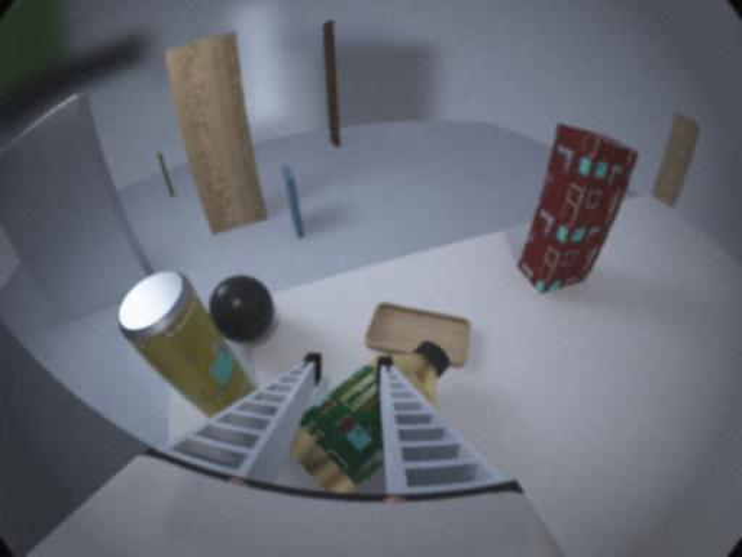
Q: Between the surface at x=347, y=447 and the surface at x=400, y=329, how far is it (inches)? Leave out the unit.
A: 5.8
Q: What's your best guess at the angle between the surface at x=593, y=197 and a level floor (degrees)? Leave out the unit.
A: 90
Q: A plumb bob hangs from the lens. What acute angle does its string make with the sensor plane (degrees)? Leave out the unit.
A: 42
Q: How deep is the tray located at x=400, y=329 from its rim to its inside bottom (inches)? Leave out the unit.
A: 0.3
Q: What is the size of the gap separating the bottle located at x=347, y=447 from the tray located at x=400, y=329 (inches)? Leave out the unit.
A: 0.5
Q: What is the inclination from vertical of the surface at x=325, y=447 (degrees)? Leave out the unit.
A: 80
